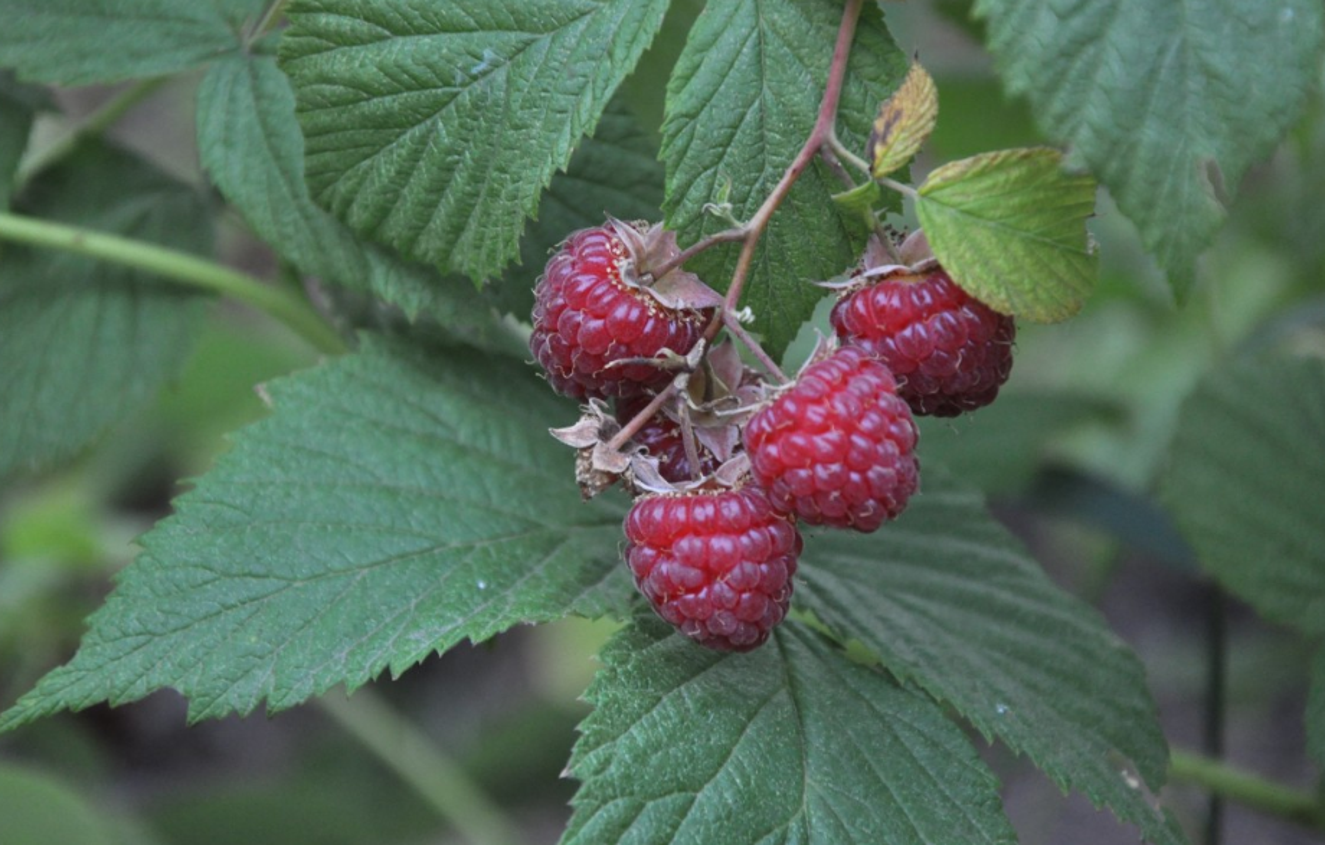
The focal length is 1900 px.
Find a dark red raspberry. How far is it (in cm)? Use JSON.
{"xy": [604, 320], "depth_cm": 18.9}
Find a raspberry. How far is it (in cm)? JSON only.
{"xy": [837, 445], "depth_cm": 17.8}
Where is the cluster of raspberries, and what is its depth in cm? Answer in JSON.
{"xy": [781, 444], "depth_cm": 18.1}
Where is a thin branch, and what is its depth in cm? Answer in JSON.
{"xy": [87, 128], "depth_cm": 27.1}
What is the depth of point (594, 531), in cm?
22.6
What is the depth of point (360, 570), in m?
0.21
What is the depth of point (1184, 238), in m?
0.18
